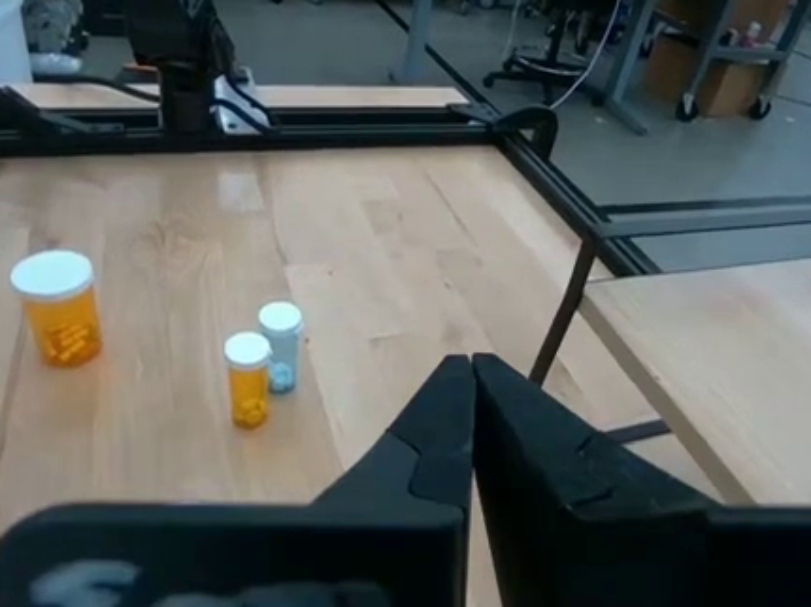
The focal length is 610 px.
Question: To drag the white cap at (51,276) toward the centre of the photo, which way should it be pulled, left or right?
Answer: right

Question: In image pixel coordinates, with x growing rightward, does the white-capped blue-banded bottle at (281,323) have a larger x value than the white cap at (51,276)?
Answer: yes

